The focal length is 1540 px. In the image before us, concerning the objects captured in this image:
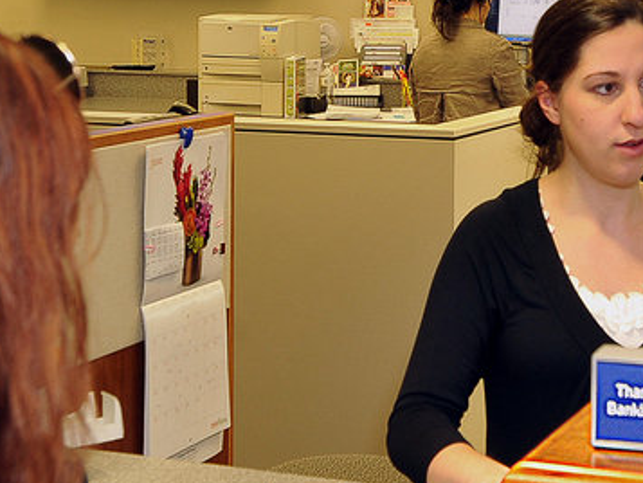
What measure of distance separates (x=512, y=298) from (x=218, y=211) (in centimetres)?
74

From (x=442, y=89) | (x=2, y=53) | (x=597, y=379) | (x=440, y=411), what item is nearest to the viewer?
(x=2, y=53)

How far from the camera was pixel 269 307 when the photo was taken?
12.8 feet

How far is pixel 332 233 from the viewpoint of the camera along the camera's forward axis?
3821mm

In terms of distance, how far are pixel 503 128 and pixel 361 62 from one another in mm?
3705

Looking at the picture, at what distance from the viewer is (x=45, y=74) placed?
86 centimetres

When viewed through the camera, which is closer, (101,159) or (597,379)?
(597,379)

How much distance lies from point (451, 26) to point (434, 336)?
462 centimetres

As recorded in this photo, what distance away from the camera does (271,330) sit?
392cm

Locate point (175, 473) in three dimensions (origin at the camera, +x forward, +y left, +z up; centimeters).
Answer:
(213, 20, -32)

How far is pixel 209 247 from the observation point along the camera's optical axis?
2709mm

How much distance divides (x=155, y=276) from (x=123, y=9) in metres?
6.47

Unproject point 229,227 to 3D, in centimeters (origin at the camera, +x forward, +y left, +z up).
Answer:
(280, 17, 2)

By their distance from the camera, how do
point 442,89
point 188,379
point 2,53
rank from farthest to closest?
point 442,89 → point 188,379 → point 2,53

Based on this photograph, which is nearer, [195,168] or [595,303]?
[595,303]

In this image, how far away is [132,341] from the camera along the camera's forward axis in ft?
8.22

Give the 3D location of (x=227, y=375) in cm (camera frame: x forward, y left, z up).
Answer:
(278, 17, -24)

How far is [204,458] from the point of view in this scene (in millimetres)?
2751

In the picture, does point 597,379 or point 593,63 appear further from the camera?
point 593,63

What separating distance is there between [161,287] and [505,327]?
2.13 feet

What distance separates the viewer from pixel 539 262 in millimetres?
2199

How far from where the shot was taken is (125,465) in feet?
7.10

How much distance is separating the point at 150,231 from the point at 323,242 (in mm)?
1345
